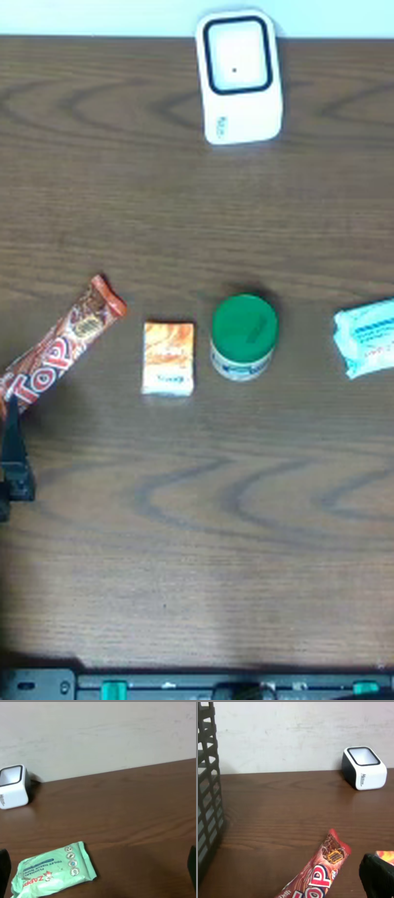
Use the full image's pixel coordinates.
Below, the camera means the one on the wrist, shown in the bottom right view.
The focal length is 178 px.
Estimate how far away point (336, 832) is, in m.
0.35
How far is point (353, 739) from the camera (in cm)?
55.2
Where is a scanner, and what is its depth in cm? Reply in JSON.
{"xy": [364, 767], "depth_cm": 45.7}
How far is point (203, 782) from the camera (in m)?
0.23
